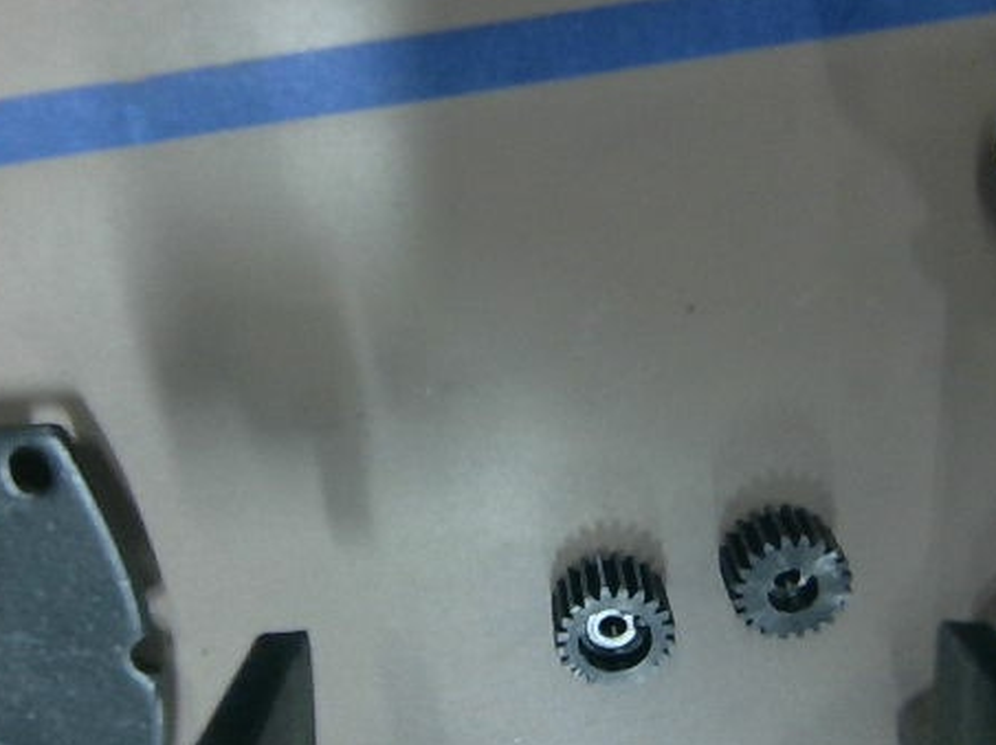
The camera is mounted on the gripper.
How broad is the gear near (783,563) (m)?
Answer: 0.021 meters
please estimate depth for the gear near (783,563)
(A) 0.087 meters (B) 0.178 meters (C) 0.043 meters
Answer: (B)
